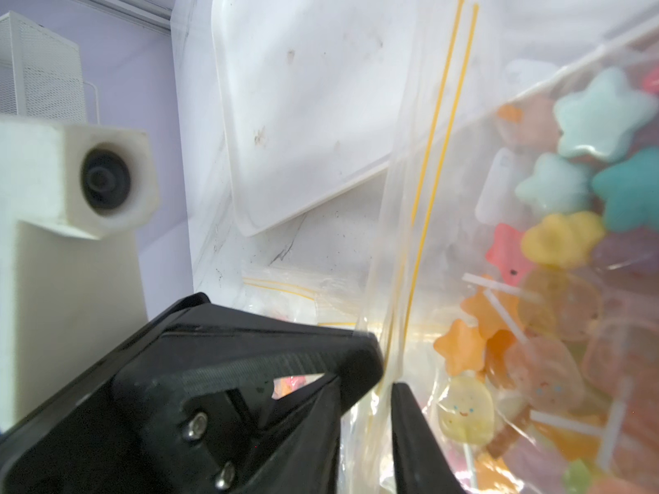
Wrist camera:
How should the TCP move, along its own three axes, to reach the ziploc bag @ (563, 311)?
66 mm right, 27 mm up, 11 mm forward

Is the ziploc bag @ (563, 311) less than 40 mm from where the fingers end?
No

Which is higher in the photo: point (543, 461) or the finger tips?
The finger tips

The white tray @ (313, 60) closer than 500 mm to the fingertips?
Yes

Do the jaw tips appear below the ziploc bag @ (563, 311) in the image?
Yes

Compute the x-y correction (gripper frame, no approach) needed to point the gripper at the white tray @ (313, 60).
39 mm left, 109 mm up

